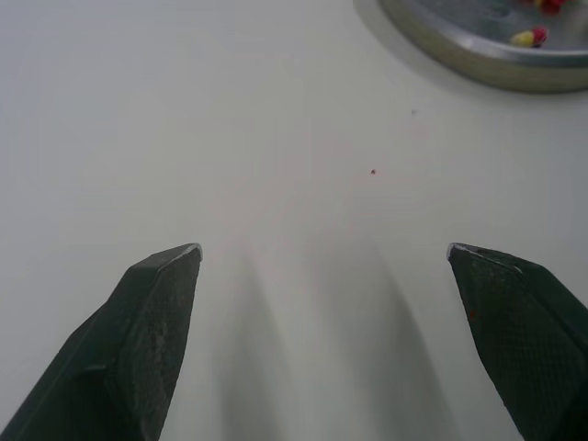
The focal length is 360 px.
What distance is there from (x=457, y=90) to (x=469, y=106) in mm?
10

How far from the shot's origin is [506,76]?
157mm

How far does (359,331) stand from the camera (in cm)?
12.0

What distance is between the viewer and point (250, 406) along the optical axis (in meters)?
0.11

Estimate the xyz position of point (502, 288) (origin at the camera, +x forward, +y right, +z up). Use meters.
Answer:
(0.077, 0.043, -0.015)

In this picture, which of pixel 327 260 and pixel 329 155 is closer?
pixel 327 260

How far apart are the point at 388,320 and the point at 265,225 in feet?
0.19

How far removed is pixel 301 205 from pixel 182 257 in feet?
0.21

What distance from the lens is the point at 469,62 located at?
161 millimetres

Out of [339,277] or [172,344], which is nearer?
[172,344]

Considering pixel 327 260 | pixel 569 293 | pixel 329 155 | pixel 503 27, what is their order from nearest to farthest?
pixel 569 293
pixel 327 260
pixel 329 155
pixel 503 27

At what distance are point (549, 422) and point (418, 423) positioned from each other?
0.165 feet

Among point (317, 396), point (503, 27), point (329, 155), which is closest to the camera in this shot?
point (317, 396)

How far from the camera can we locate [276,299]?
127mm

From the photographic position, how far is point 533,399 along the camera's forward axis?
0.219 feet

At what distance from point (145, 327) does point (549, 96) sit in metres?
0.18

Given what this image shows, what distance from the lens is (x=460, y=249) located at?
95 mm

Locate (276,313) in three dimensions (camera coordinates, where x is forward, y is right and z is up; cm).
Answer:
(12.5, -0.7, -3.2)

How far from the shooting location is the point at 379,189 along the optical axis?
5.71 inches

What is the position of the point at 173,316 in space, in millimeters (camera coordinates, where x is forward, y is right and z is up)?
(80, -27, -21)

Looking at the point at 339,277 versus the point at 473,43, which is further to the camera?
the point at 473,43

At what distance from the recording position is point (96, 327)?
61mm

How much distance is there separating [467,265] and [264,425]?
75mm
